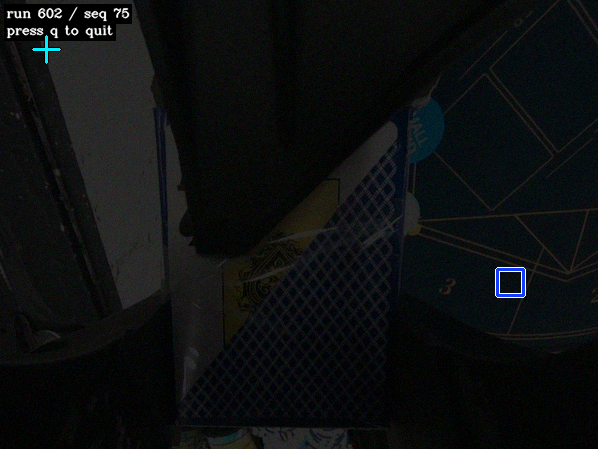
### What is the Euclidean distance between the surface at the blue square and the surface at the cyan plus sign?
Around 0.40 metres.

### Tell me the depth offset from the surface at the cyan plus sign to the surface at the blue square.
Around 0.08 metres.

